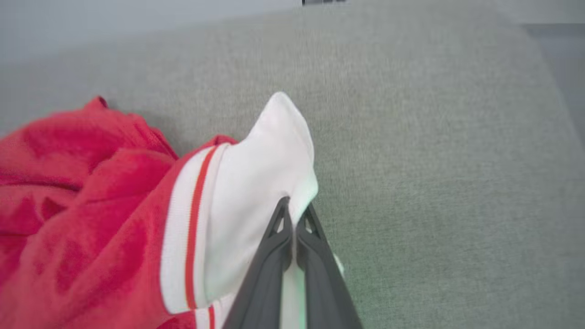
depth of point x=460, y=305 approximately 0.148 m
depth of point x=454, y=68 approximately 0.200 m
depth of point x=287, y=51 approximately 0.223 m
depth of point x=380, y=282 approximately 0.155 m
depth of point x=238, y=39 approximately 0.232 m
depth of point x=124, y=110 approximately 0.209 m
